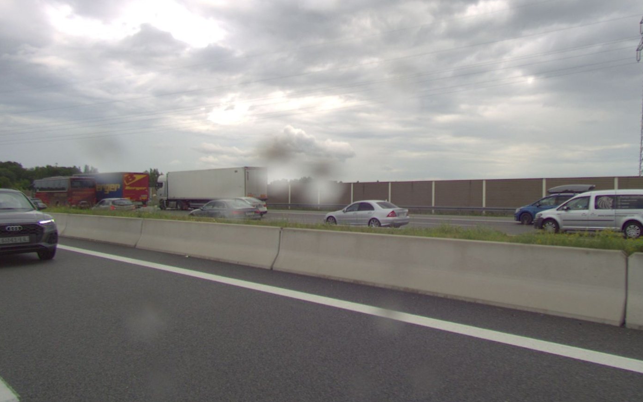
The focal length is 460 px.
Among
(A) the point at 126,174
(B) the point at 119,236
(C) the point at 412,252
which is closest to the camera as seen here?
(C) the point at 412,252

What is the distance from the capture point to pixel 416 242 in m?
6.87

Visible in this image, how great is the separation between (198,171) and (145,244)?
113 feet

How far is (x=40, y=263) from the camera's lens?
10831mm

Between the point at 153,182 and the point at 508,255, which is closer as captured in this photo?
the point at 508,255

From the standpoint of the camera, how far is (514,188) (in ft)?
120

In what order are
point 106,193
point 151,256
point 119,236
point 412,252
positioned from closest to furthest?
point 412,252 → point 151,256 → point 119,236 → point 106,193

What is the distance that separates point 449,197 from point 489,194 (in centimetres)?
385

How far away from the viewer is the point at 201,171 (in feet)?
151

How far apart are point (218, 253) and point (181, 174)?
40302 mm

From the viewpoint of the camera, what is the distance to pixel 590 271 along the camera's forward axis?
16.9ft

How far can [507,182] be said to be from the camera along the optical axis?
1447 inches

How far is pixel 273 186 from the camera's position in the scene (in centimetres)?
4210

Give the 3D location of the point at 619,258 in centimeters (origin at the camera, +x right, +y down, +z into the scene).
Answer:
(333, 63, 496)

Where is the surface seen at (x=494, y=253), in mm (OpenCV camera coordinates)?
(2279, 680, 5977)

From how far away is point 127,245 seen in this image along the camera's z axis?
1353 cm

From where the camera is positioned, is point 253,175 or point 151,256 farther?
point 253,175

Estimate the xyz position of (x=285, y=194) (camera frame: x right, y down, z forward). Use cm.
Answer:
(-421, -79, 5638)

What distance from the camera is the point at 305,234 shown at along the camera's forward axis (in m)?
8.59

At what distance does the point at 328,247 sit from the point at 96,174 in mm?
49665

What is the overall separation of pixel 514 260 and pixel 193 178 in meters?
44.2

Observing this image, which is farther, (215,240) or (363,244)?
(215,240)

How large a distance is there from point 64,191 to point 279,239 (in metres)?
45.9
